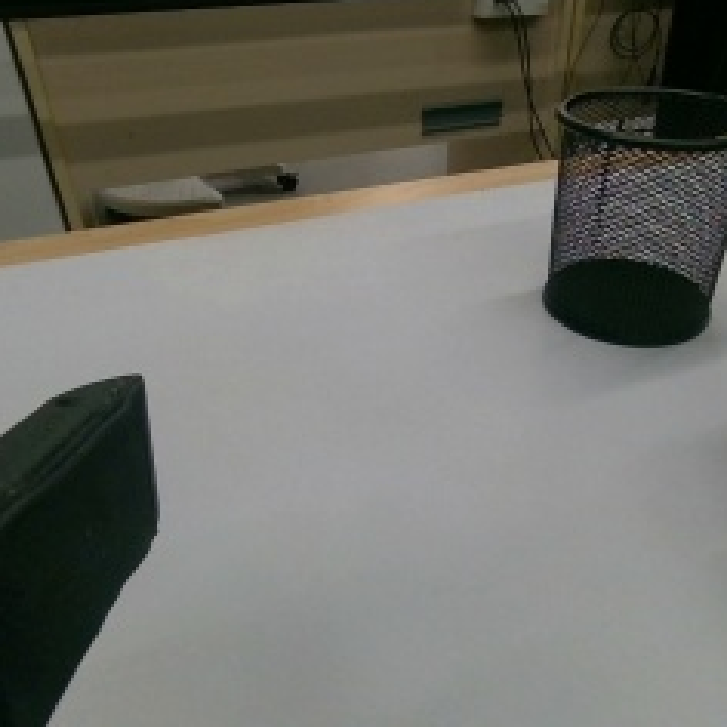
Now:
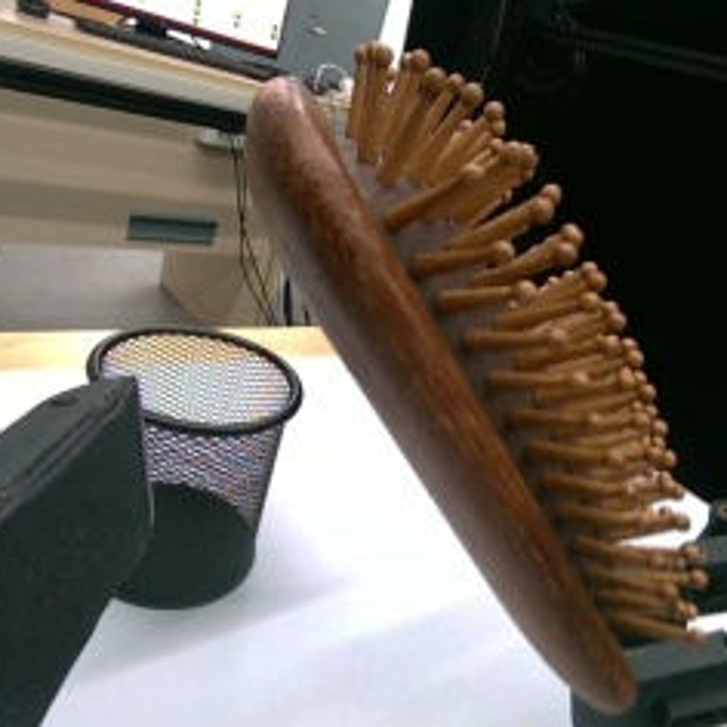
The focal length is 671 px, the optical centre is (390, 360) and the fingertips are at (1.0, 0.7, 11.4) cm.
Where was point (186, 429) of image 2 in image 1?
[644, 144]
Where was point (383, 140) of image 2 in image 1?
out of view
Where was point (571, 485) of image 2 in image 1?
out of view
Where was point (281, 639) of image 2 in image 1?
out of view
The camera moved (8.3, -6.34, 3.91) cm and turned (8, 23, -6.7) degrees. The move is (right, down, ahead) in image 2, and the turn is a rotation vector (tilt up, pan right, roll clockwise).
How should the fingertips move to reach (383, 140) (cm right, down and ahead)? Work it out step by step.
Same point in image 1: out of view, so can't triangulate
Depth ≈ 10.1 cm
Right of the camera = (x - centre x) × depth / focal length = (383 - 390) × 10.1 / 671 = -0.1 cm
Down from the camera = (y - centre y) × depth / focal length = (140 - 360) × 10.1 / 671 = -3.3 cm
Offset = (right, down, depth) - fingertips = (-0.1, -3.3, 10.1) - (1.0, 0.7, 11.4) = (-1.1, -4.0, -1.3) cm
Is that point where the fingertips would close? no
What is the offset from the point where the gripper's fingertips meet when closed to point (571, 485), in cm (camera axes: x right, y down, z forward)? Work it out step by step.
Same point in image 1: out of view, so can't triangulate
Depth ≈ 10.8 cm
Right of the camera = (x - centre x) × depth / focal length = (571 - 390) × 10.8 / 671 = 2.9 cm
Down from the camera = (y - centre y) × depth / focal length = (485 - 360) × 10.8 / 671 = 2.0 cm
Offset = (right, down, depth) - fingertips = (2.9, 2.0, 10.8) - (1.0, 0.7, 11.4) = (1.9, 1.3, -0.6) cm
Is that point where the fingertips would close? maybe
